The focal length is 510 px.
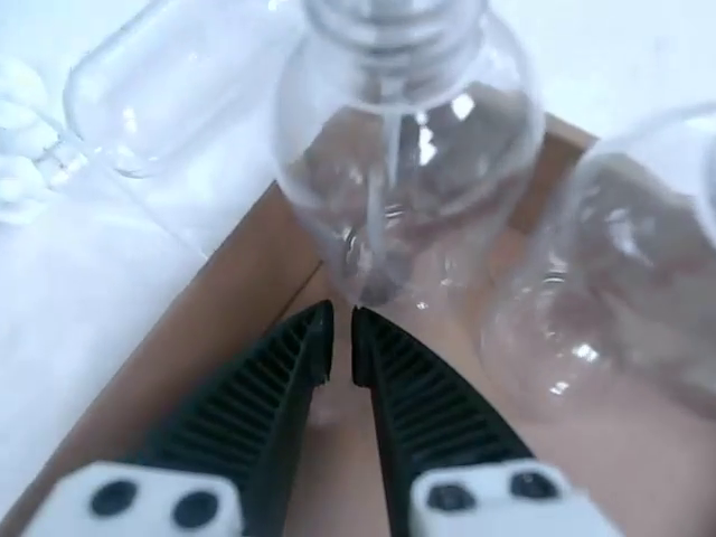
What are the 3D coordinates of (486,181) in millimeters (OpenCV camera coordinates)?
(47, -28, 176)

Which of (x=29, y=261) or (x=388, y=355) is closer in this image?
(x=388, y=355)

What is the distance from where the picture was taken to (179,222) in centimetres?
19.6

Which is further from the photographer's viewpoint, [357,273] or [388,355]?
[357,273]

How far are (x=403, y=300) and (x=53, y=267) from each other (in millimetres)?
136

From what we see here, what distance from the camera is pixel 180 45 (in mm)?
220

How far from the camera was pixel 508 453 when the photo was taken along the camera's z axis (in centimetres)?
8.7

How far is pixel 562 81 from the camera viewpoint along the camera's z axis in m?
0.180

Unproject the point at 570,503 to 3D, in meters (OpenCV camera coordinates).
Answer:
(0.032, 0.035, 0.074)

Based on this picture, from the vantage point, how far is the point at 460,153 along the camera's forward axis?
0.594 feet

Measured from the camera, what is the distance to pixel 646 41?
0.179 m

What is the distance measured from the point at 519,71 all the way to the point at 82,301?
0.598 ft

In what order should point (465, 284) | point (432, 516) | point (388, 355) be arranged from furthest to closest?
point (465, 284) > point (388, 355) > point (432, 516)

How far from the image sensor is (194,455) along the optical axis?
3.40 inches

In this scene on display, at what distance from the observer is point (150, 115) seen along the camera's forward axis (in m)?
0.215

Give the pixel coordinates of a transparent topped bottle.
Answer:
[397,157]

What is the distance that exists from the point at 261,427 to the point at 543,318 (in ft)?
0.290

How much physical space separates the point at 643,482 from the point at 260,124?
17.6 centimetres
